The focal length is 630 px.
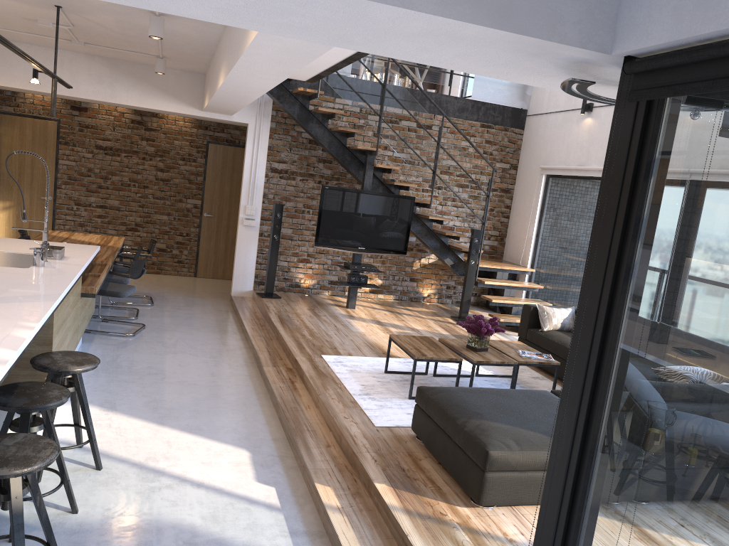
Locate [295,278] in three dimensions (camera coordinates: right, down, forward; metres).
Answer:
(-0.94, -0.06, 8.62)

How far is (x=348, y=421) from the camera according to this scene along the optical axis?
4.29 metres

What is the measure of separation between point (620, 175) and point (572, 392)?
2.28 feet

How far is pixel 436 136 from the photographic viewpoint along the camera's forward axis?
7804mm

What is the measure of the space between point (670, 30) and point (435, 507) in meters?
2.51

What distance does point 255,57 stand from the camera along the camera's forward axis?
3550 millimetres

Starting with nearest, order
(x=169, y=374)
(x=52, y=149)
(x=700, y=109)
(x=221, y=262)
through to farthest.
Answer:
(x=700, y=109) → (x=169, y=374) → (x=52, y=149) → (x=221, y=262)

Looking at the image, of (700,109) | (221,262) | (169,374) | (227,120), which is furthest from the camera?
(221,262)

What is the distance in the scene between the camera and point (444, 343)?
17.8 feet

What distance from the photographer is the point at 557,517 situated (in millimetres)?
2059

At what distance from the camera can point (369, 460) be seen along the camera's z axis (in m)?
3.73

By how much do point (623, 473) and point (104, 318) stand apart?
6.17 m

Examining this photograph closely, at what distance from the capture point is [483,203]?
26.8ft

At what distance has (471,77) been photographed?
29.2 ft

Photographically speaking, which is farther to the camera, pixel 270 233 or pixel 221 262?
pixel 221 262

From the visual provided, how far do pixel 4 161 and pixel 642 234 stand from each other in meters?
9.30

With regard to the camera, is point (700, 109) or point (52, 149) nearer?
point (700, 109)

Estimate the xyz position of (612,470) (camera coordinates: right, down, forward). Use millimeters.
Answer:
(742, 564, 1888)

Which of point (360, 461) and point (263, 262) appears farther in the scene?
point (263, 262)

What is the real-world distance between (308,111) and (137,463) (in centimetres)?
519

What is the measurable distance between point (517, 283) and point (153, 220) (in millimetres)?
5474

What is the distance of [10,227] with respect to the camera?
9063 mm

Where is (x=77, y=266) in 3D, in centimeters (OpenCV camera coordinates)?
(-217, -12, 479)
